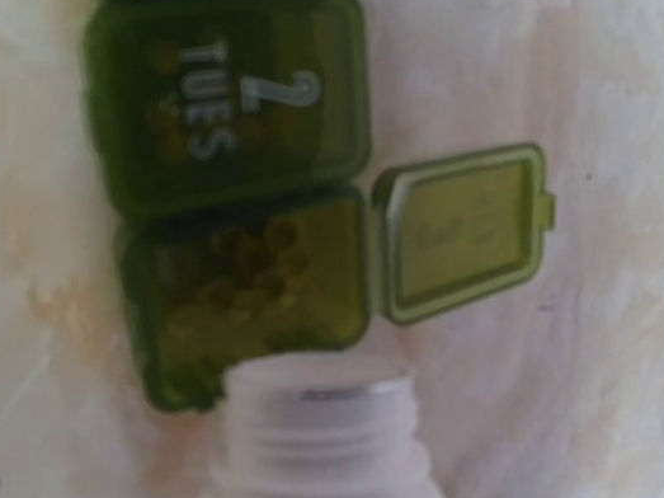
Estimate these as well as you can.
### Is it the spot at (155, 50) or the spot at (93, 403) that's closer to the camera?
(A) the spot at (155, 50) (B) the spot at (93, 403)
A

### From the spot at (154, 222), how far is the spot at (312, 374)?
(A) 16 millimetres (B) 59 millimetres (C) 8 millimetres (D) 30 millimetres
D

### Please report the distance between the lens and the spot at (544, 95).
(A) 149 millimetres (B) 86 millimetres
A

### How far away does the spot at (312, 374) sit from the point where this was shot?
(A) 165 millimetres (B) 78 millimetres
B

